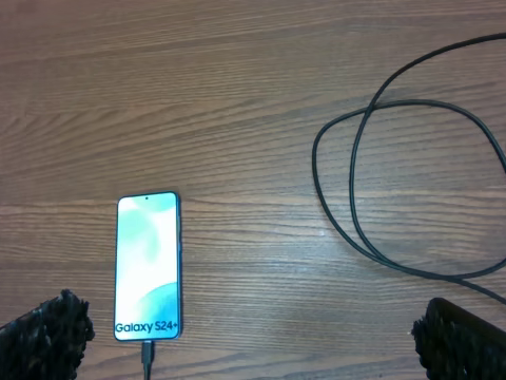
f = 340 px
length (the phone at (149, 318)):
15.6 cm.
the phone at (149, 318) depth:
36.1 cm.
